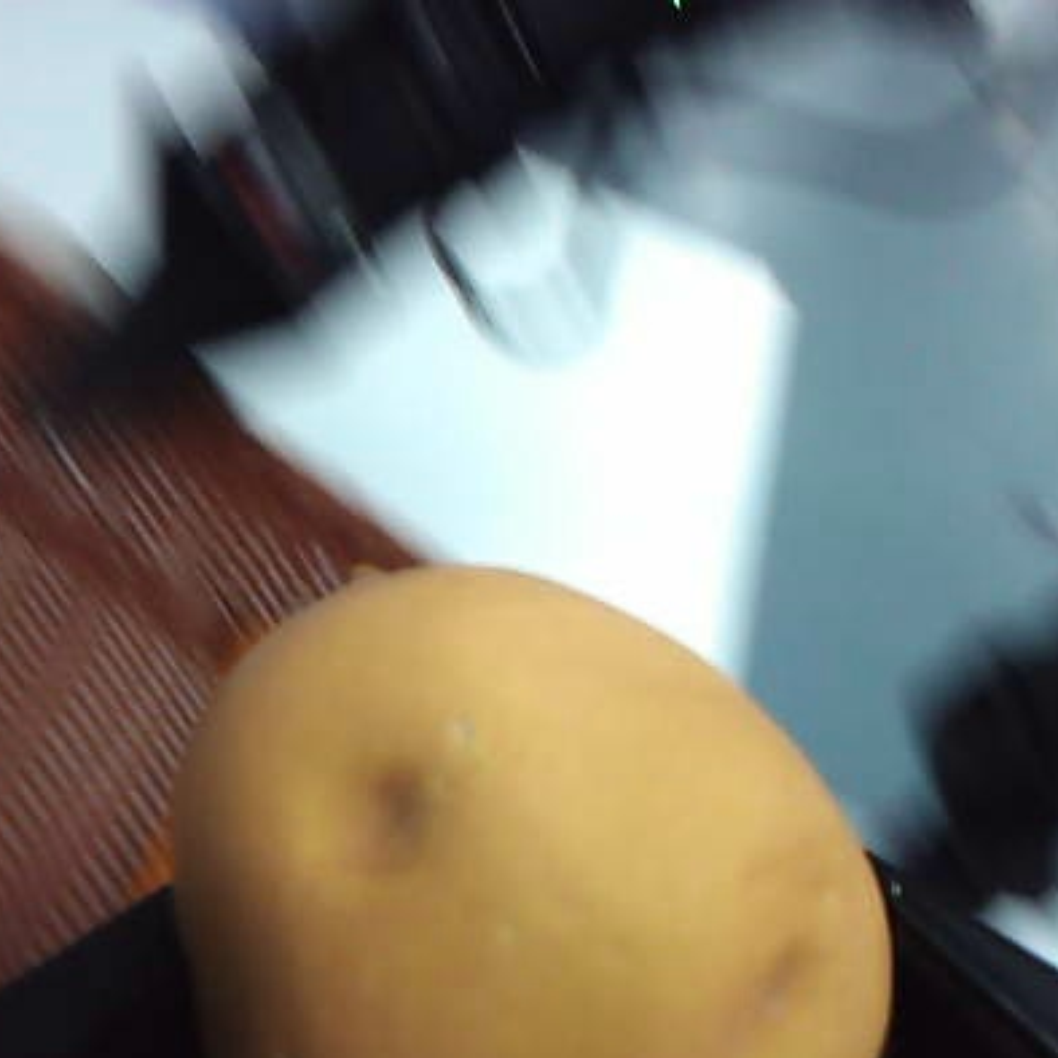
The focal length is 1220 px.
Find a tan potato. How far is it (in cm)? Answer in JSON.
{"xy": [533, 914], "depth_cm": 8.5}
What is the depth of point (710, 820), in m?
0.091
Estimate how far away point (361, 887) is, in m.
0.088
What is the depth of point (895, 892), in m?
0.118
